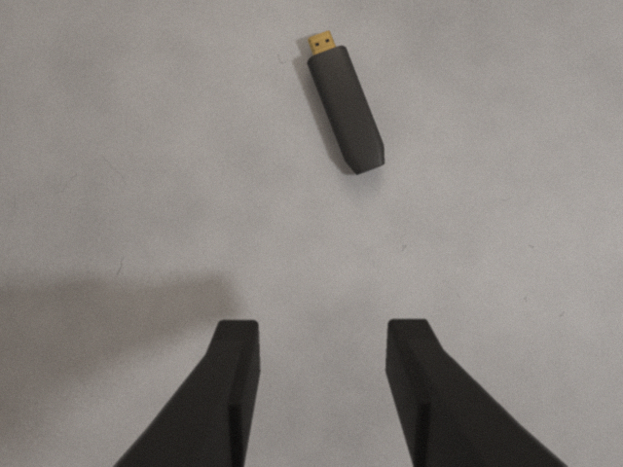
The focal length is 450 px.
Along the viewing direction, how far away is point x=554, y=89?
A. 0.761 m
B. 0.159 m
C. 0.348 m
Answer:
B.
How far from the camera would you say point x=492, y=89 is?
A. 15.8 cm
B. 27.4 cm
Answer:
A.
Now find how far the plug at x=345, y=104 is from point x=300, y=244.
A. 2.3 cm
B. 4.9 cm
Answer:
B.
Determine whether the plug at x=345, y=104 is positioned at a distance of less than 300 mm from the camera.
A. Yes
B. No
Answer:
A.
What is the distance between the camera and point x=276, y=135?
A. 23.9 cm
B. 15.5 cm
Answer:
B.
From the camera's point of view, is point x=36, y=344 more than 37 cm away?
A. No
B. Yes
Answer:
A.
